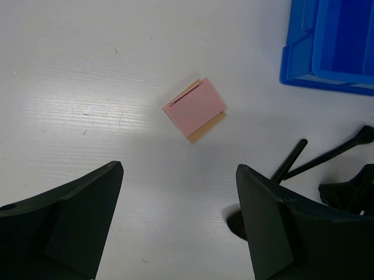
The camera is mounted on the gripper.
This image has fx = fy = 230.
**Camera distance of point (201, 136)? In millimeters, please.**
342 mm

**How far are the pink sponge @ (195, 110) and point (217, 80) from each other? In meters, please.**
0.062 m

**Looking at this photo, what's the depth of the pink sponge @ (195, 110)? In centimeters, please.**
31.6 cm

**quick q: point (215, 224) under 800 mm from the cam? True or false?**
true

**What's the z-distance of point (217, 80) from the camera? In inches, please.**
13.3 in

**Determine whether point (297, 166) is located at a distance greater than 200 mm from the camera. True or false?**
true

